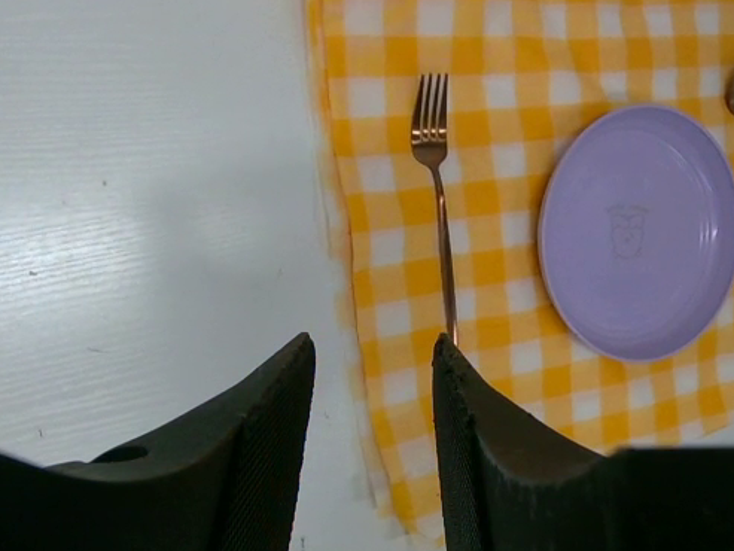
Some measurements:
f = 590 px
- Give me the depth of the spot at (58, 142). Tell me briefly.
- 33.7 cm or so.
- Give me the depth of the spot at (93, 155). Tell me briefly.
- 34.3 cm or so.
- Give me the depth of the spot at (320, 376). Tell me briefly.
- 39.5 cm or so.
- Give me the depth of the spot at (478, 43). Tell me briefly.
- 40.4 cm or so.
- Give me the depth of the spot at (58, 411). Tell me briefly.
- 34.6 cm or so.
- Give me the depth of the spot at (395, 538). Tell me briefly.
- 42.0 cm or so.
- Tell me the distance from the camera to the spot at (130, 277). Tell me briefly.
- Estimated at 35.4 cm.
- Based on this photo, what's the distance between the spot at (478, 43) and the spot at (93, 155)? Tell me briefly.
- Around 26.0 cm, point to point.
